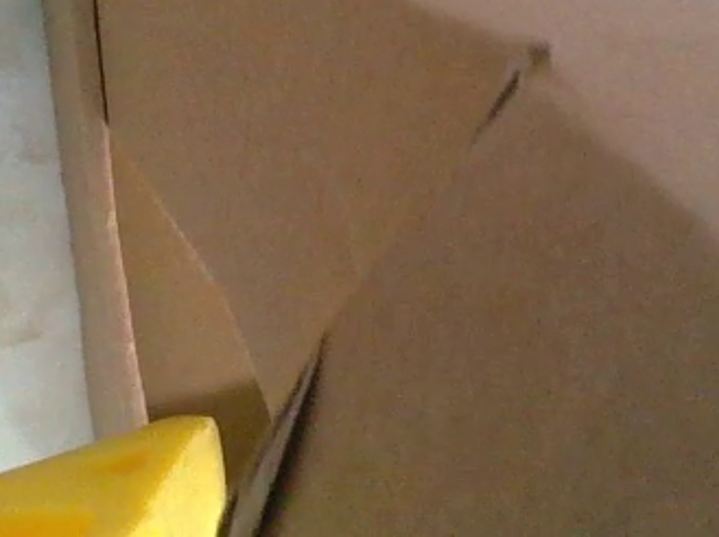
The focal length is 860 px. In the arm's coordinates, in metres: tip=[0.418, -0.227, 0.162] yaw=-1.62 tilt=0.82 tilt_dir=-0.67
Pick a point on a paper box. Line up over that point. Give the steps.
Paper box: at (693, 236)
Where the gripper would land: (130, 381)
Offset right in the picture ≈ -0.015 m (measured in the arm's xy plane; from this camera angle, the point appears right of the landing spot)
Offset up in the picture ≈ 0.020 m
Picture right, in the arm's axes = (cos(yaw), sin(yaw)) = (cos(-1.62), sin(-1.62)) = (-0.049, -0.999)
Picture up, in the arm's axes = (-sin(yaw), cos(yaw)) = (0.999, -0.049)
Move = offset right × picture right + offset up × picture up = -0.015 × (-0.049, -0.999) + 0.020 × (0.999, -0.049) = (0.021, 0.014) m
New position = tip + move = (0.418, -0.227) + (0.021, 0.014) = (0.439, -0.213) m
Length of the move = √(0.021² + 0.014²) = 0.025 m
Already lined up (within 0.02 m)? 0.025 ≥ 0.02, so no
